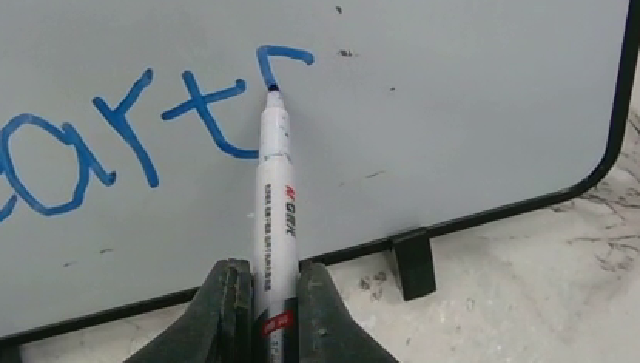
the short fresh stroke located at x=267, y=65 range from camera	18.5cm
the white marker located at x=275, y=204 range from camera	15.7cm
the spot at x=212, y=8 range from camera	17.2cm
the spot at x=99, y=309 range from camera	23.1cm
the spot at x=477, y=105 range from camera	20.9cm
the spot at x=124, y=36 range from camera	17.1cm
